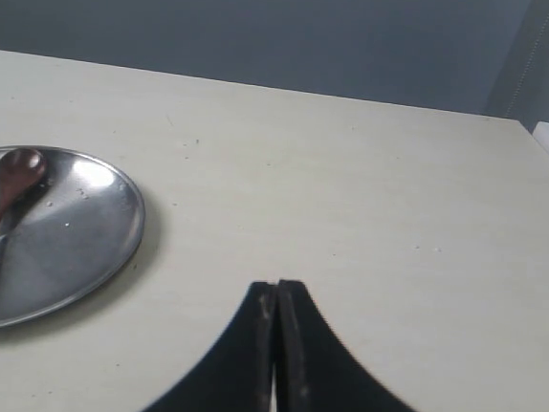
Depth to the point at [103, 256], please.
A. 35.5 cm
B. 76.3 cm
A
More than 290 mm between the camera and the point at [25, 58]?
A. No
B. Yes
B
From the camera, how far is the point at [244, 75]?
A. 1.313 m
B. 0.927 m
B
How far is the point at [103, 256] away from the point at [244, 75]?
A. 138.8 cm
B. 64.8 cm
B
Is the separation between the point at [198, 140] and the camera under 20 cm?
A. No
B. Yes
A
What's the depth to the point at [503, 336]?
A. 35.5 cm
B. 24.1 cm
A
